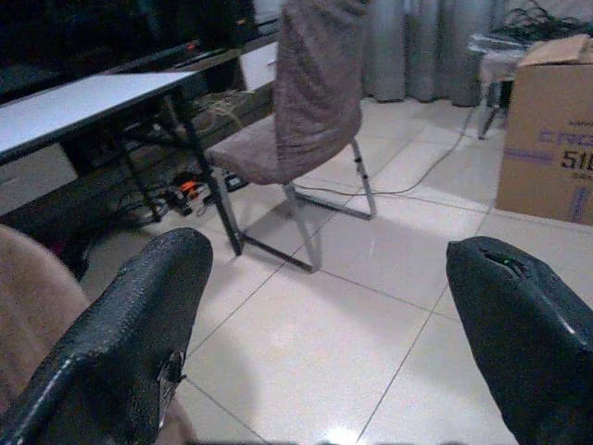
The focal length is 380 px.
Let me know the depth of the spot at pixel (300,270). Give it in m. Format: JSON -> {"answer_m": 1.31}
Let me know the depth of the spot at pixel (367,387). Give it in m. Format: JSON -> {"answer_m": 0.92}
Let me know the depth of the spot at pixel (508,222). Give it in m. Format: JSON -> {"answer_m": 1.30}
